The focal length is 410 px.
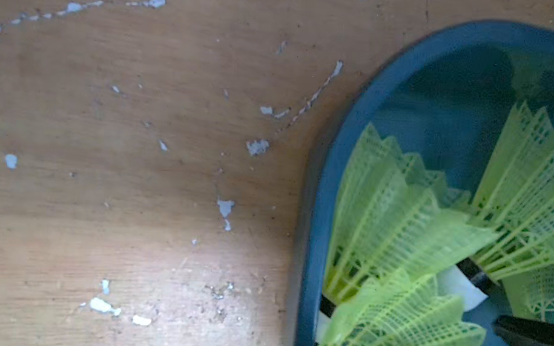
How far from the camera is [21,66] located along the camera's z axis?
0.489 feet

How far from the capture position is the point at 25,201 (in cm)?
15.4

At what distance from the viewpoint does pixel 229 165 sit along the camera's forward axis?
6.44 inches

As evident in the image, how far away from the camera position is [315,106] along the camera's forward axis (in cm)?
16.6

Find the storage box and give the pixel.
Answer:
[471,29]

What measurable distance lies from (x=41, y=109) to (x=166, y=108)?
41mm

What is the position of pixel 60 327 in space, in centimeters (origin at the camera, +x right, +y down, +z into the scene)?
(-8.5, 5.8, 16.1)

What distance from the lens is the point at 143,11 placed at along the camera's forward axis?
0.15m

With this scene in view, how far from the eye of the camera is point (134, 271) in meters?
0.16

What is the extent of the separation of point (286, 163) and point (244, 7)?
0.06m

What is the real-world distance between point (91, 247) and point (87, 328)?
0.104ft

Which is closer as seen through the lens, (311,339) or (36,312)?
(311,339)

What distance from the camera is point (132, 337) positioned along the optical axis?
166 millimetres

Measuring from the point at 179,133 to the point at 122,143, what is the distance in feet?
0.07

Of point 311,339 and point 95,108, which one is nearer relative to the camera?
point 311,339

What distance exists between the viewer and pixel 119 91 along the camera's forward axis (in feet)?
0.51

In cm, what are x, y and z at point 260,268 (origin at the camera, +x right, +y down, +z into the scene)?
(-0.6, 3.9, 17.1)
